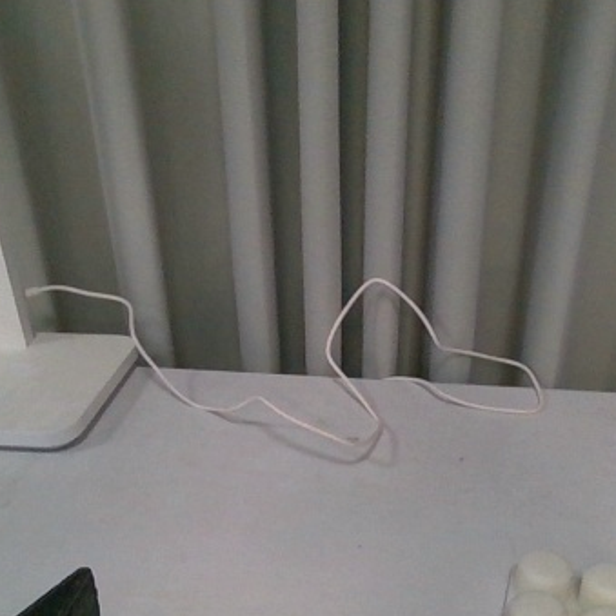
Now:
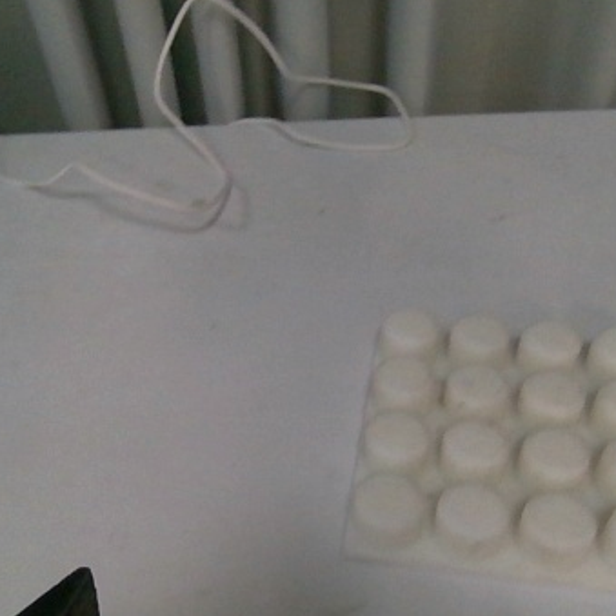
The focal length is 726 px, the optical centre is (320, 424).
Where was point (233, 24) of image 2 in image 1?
[398, 303]
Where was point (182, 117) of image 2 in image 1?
[343, 371]
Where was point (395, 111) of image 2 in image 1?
[529, 383]
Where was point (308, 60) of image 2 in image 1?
[456, 336]
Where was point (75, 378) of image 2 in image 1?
[235, 574]
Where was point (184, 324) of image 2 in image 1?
[335, 540]
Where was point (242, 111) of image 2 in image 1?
[394, 371]
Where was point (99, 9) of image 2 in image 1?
[289, 284]
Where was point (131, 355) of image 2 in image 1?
[286, 560]
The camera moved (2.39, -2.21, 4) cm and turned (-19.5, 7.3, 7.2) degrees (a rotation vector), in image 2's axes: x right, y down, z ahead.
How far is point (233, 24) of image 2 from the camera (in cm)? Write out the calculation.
Match in image 1: (398, 303)
Lens distortion: small
Without the rotation = (398, 303) rotated by (19.5, -7.3, -7.2) degrees = (274, 20)
Shift in x = 274 - 233 = 41 px
Pixels from centre = 274 - 320 = -46 px
Depth = (focal length * move right - pixels from centre * move ahead) / shift = (726 * 2.39 - (-46) * 4) / 41 = (1735.14 - (-184)) / 41 = 1919.14 / 41 = 46.8 cm
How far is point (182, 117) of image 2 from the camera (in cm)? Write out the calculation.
Match in image 1: (343, 371)
Lens distortion: small
Without the rotation = (343, 371) rotated by (19.5, -7.3, -7.2) degrees = (223, 108)
Shift in x = 223 - 182 = 41 px
Pixels from centre = 223 - 320 = -97 px
Depth = (focal length * move right - pixels from centre * move ahead) / shift = (726 * 2.39 - (-97) * 4) / 41 = (1735.14 - (-388)) / 41 = 2123.14 / 41 = 51.8 cm
